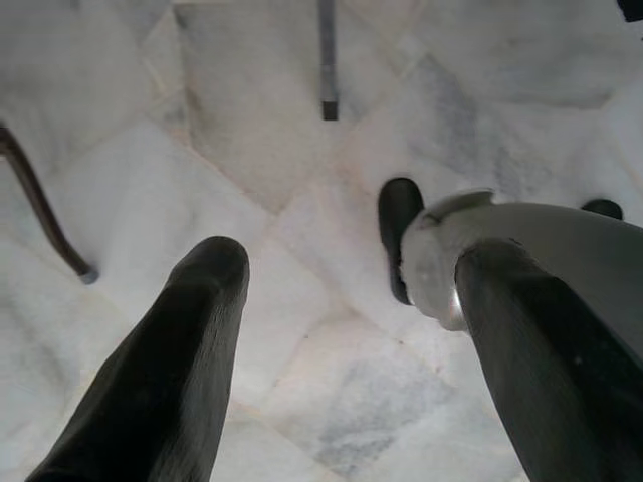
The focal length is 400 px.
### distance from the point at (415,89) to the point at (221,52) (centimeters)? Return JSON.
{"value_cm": 28.4}

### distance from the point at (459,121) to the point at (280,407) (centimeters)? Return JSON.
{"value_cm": 52.0}

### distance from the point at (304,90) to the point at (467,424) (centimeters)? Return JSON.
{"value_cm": 57.5}

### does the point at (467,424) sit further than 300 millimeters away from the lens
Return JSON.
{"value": true}

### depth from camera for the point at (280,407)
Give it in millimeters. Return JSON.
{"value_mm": 649}

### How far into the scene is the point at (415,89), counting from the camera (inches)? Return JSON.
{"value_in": 22.7}

